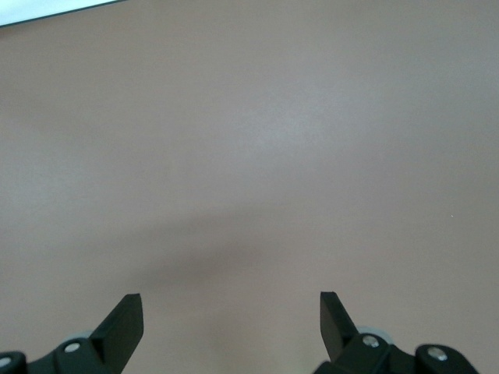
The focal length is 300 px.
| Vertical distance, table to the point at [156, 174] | 0.0 centimeters |
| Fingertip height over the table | 48.2 centimeters |
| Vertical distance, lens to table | 64.0 centimeters |
